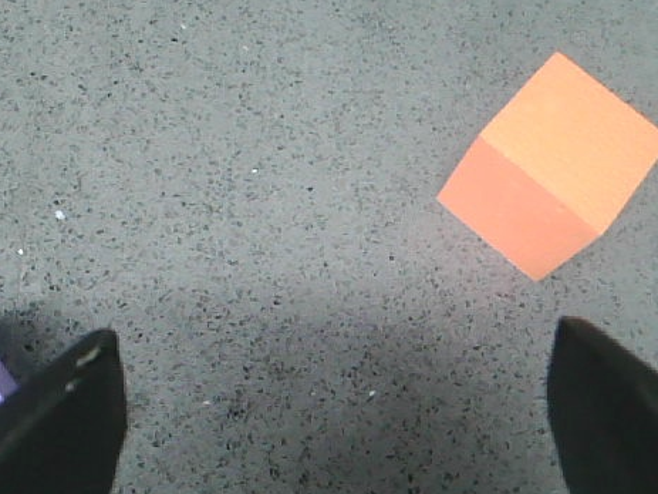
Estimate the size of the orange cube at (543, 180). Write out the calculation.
True size ≈ 8.2 cm
Edge pixels: (493, 245), (611, 94)
Size in the image = √((611 - 493)² + (245 - 94)²) = 192 px
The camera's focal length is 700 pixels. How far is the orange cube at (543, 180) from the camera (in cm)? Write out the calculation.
Distance = focal length × true size / size in the image = 700 × 8.2 / 192 = 29.9 cm
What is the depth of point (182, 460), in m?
0.264
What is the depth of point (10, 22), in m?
0.329
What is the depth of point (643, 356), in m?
0.314
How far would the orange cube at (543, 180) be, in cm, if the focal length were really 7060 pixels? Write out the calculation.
Distance = focal length × true size / size in the image = 7060 × 8.2 / 192 = 301.5 cm
